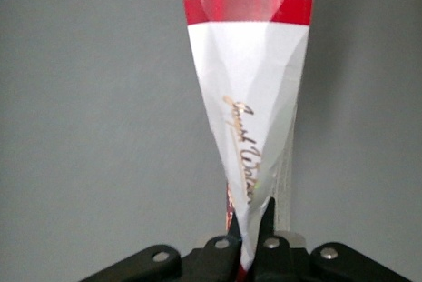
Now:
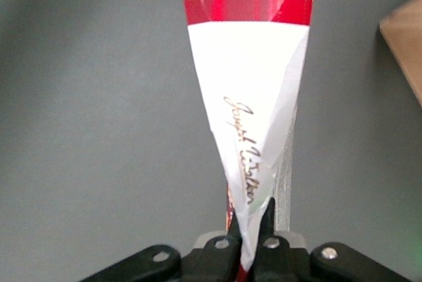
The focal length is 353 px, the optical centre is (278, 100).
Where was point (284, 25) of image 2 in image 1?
moved
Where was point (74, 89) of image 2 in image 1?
[28, 132]
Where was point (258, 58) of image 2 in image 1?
moved
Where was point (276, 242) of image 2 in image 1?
on the gripper
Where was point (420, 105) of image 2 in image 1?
out of view
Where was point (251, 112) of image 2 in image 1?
moved
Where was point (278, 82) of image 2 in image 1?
moved
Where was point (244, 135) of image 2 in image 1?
moved
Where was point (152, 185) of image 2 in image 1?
[184, 214]
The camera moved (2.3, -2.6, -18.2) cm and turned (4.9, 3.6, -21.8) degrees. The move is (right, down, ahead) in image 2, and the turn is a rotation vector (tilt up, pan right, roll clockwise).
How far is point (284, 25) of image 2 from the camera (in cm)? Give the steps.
Match in image 1: it moved, so can't triangulate
Depth ≈ 11.4 cm
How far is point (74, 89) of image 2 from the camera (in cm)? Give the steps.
Match in image 1: (28, 132)
Lens distortion: small
With the camera's turn undone = (28, 132) rotated by (-4.9, -3.6, 21.8) degrees = (-6, 60)
Disparity in x = -6 − 74 = -80 px
Pixels from centre = -6 − 278 = -284 px
Depth = (focal length × move right − pixels from centre × move ahead) ÷ disparity = (353 × 2.3 − (-284) × (-18.2)) ÷ (-80) = (811.9 − 5168.8) ÷ (-80) = -4356.9 ÷ (-80) = 54.5 cm
